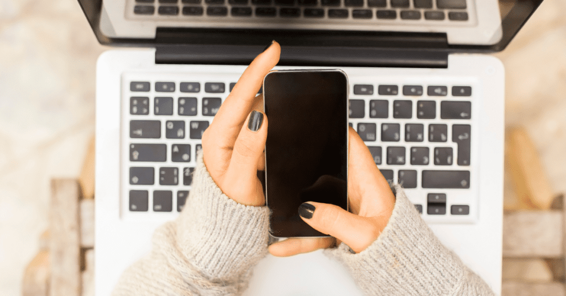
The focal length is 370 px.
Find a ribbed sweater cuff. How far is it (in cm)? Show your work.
Pixel: (220, 230)
Edge pixels: (197, 158), (243, 274)
Apparent size = sqrt((243 - 197)^2 + (274 - 158)^2) = 125 px
Actual size: about 9.0 cm
Depth = focal length * actual size / apparent size = 370 * 9.0 / 125 = 26.6 cm
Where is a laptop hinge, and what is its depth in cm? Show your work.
Pixel: (302, 48)
Edge pixels: (157, 44), (447, 51)
Apparent size = sqrt((447 - 157)^2 + (51 - 44)^2) = 290 px
Actual size: about 23.7 cm
Depth = focal length * actual size / apparent size = 370 * 23.7 / 290 = 30.2 cm
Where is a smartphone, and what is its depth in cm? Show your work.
Pixel: (305, 145)
Edge pixels: (298, 236), (310, 70)
Apparent size = sqrt((310 - 298)^2 + (236 - 70)^2) = 166 px
Actual size: about 11.9 cm
Depth = focal length * actual size / apparent size = 370 * 11.9 / 166 = 26.5 cm
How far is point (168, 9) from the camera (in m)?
0.298
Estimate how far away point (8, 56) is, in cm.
40.3
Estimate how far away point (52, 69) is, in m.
0.408
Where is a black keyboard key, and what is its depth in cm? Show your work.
Pixel: (446, 179)
Edge pixels: (422, 179), (469, 179)
Apparent size = 469 - 422 = 47 px
Actual size: about 3.8 cm
Depth = focal length * actual size / apparent size = 370 * 3.8 / 47 = 29.9 cm
